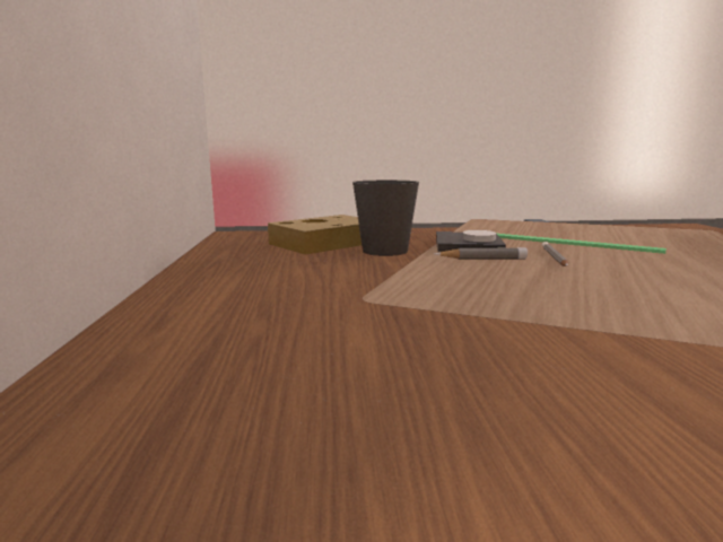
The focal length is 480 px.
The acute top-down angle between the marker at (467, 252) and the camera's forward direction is 90 degrees.
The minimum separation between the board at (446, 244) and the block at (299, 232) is 8.0 centimeters.
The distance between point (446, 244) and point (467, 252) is 5.3 centimeters.
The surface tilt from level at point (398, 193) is 82 degrees.
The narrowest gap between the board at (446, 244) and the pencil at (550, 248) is 5.3 centimeters.
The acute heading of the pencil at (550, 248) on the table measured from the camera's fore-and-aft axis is 9 degrees.
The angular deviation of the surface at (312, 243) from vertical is 0 degrees.
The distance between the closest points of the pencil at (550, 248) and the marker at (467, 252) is 3.2 centimeters.
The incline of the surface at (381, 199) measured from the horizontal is 82 degrees.
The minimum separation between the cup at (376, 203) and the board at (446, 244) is 3.8 centimeters.
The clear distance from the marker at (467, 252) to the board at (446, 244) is 2.7 centimeters.
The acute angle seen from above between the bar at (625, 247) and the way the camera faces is 57 degrees.
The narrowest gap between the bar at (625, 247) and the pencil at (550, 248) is 4.3 centimeters.
